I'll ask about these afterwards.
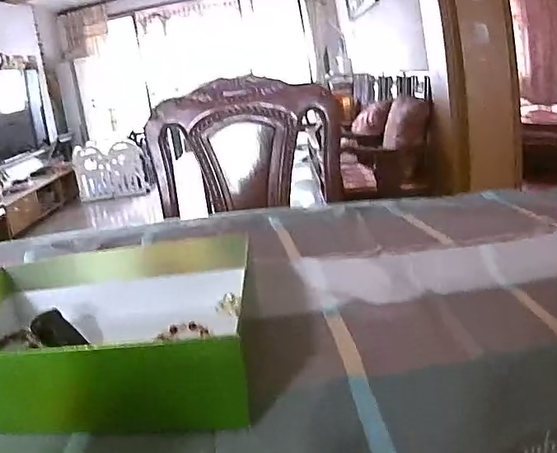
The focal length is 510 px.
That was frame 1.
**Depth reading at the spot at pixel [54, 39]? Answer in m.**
5.59m.

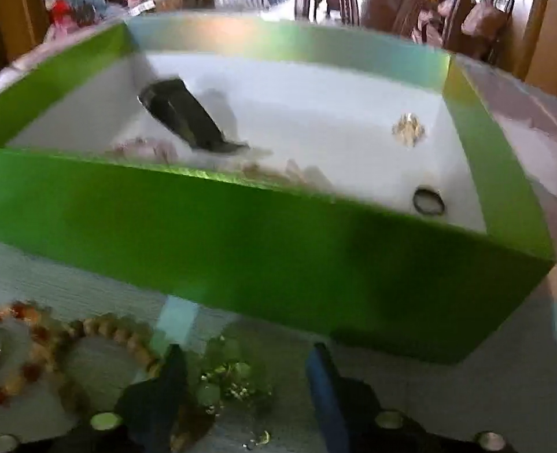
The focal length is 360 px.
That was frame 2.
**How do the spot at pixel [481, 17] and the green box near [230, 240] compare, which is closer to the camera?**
The green box near [230, 240].

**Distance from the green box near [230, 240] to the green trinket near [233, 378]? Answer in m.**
0.05m.

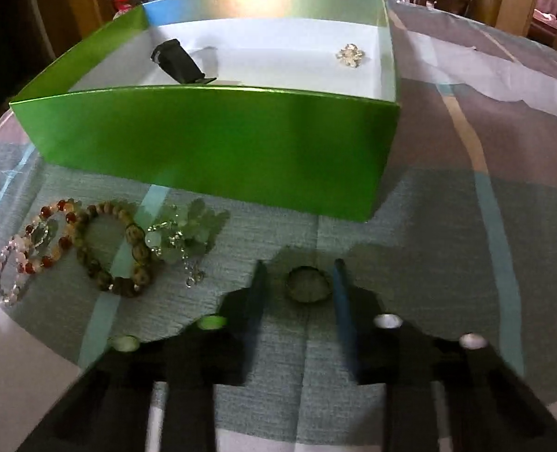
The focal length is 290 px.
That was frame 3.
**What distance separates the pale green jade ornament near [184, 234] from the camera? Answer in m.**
0.15m.

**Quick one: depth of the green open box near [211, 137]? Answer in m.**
0.12m.

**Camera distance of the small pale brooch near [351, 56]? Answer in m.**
0.22m.

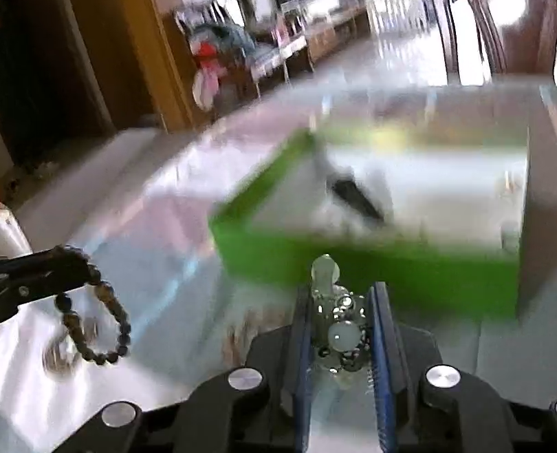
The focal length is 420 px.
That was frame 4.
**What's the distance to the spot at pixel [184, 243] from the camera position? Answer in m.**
0.51m.

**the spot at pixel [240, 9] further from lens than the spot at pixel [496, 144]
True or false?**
True.

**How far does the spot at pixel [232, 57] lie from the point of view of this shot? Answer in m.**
3.04m.

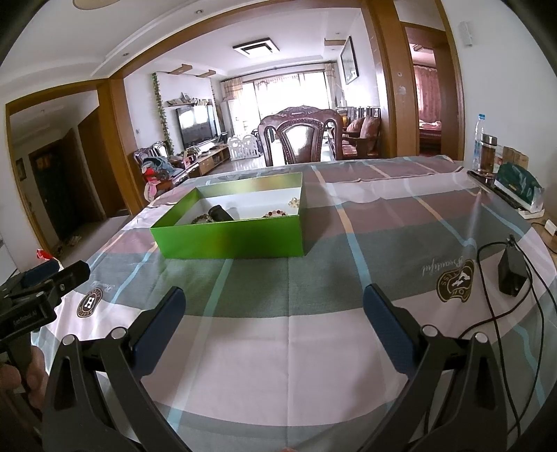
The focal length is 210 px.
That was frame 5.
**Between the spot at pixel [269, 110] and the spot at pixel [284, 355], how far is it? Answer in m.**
6.17m.

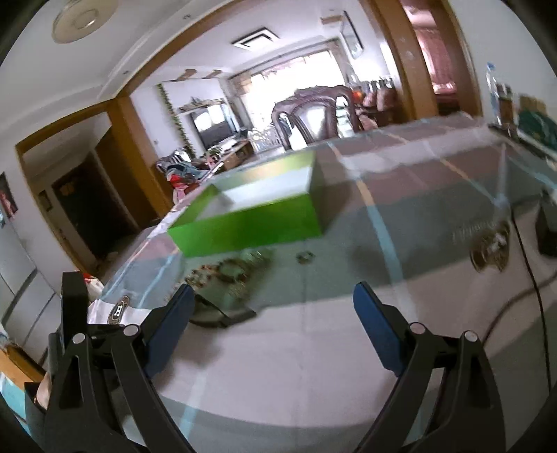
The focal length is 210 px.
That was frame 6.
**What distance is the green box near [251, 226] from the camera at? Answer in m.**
0.32m.

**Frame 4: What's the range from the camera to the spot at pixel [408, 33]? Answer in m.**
4.41m.

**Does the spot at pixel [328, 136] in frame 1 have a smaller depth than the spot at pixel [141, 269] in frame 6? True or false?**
False.

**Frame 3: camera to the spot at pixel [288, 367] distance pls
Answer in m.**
0.11m.

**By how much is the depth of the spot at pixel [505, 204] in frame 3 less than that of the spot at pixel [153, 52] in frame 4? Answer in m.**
3.03m.

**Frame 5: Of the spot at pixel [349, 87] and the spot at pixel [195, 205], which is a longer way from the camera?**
The spot at pixel [349, 87].

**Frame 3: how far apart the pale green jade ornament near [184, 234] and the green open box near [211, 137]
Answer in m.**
0.06m.

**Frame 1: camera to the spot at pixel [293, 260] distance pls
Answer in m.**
0.61m.

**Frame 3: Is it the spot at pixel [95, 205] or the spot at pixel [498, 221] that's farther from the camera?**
The spot at pixel [95, 205].

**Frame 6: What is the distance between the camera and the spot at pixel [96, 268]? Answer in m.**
3.11m.

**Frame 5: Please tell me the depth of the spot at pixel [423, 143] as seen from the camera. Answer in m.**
2.75m.

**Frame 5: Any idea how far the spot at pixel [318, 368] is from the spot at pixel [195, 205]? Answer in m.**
0.45m.

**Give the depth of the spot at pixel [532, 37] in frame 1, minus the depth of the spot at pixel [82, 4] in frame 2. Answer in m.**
2.33m.

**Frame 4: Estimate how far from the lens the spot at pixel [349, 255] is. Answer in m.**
0.32m.

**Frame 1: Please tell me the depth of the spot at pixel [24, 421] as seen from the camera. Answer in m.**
0.32m.

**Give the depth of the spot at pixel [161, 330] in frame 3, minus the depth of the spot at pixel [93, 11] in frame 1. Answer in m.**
-5.47m.

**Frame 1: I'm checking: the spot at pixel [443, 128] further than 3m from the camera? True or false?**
False.

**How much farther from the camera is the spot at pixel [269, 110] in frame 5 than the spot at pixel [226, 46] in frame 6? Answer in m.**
2.44m.

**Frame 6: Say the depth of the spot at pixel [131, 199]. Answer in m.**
3.42m.

